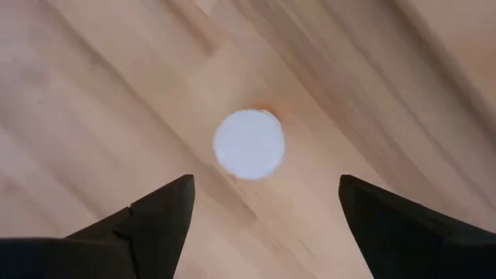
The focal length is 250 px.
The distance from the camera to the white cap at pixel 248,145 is 15 centimetres.
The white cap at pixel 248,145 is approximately 4 centimetres in width.
